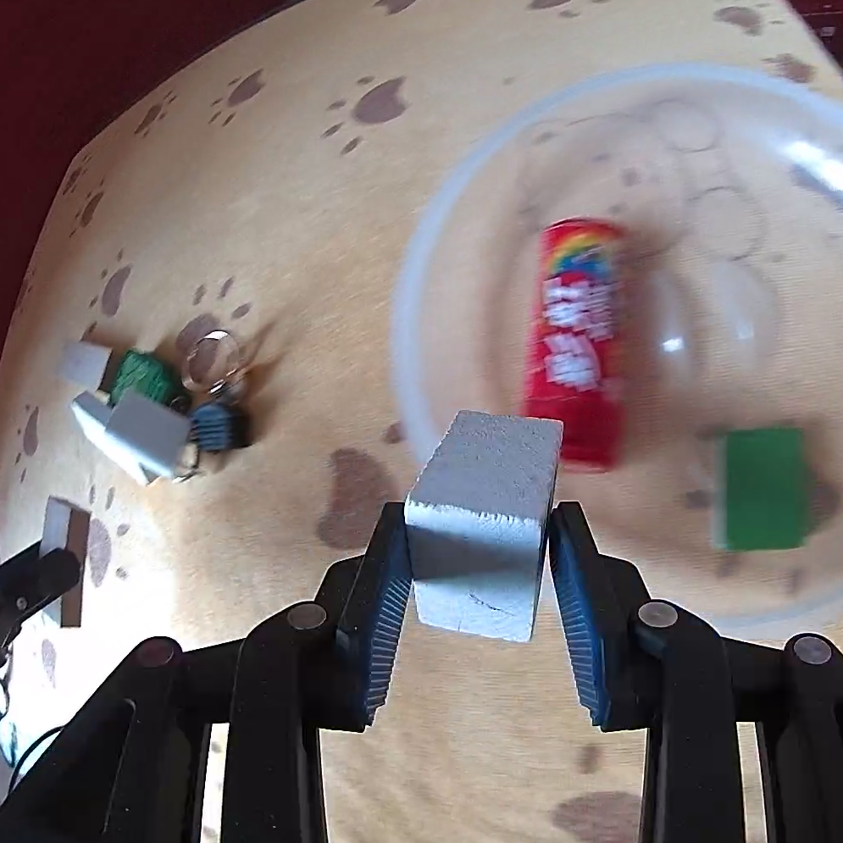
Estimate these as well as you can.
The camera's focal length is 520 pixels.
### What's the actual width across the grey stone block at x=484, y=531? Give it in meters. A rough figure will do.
0.03

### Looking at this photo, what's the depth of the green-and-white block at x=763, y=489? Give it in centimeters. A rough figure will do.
15

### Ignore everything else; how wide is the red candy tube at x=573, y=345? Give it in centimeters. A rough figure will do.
3

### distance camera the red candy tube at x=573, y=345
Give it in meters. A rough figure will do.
0.17

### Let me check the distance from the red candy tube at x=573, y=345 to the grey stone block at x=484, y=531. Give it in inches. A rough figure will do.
3

